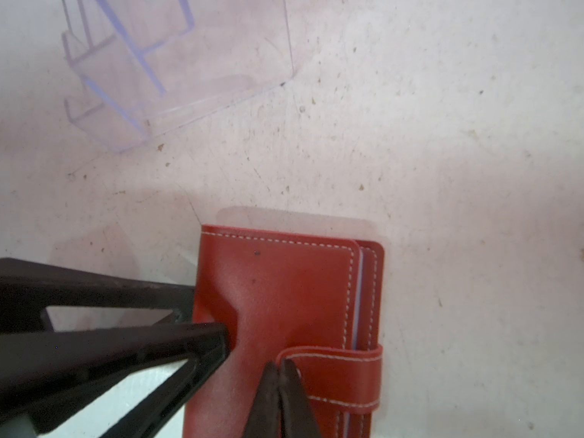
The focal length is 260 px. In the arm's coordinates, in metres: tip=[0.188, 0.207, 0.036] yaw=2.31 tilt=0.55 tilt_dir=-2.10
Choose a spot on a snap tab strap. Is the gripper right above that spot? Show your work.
Snap tab strap: pixel (336, 376)
Where the gripper would land: (283, 346)
Error right in the image ~ 0.023 m
Error up in the image ~ -0.002 m
Image right, in the arm's axes = (cos(yaw), sin(yaw)) = (cos(2.31), sin(2.31)) = (-0.674, 0.739)
Image up, in the arm's axes = (-sin(yaw), cos(yaw)) = (-0.739, -0.674)
Move = error right * image right + error up * image up = 0.023 * (-0.674, 0.739) + (-0.002) * (-0.739, -0.674) = (-0.014, 0.018) m
Target = tip + move = (0.188, 0.207) + (-0.014, 0.018) = (0.174, 0.225) m
Distance to move = sqrt((-0.014)**2 + 0.018**2) = 0.023 m
Lined up (within 0.02 m)? 0.023 >= 0.02, so no
